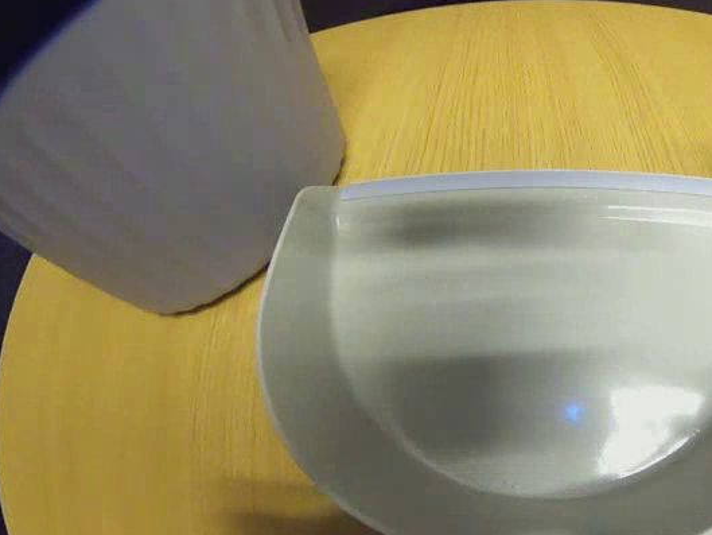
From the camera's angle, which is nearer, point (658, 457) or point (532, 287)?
point (658, 457)

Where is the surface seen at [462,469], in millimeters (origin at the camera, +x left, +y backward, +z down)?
(-31, -122, 74)

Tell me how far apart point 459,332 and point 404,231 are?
0.048 meters

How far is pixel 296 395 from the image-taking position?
0.135 m

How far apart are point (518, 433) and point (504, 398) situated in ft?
0.046

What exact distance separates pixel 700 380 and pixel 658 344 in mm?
21

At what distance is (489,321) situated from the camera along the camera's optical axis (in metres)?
0.140

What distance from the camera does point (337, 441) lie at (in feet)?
0.417

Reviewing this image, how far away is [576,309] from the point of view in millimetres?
129

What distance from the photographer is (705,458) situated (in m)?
0.084

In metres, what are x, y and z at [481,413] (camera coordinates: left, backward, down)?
(-0.039, -0.128, 0.054)

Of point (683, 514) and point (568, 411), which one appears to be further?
point (568, 411)

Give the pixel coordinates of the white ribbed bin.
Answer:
[156, 124]

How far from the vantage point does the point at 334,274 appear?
0.562 feet

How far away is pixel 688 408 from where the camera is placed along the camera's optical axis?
0.326 feet

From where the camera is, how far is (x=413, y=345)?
5.80 inches

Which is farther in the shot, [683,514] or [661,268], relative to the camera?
[661,268]

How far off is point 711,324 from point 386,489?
4.97 inches
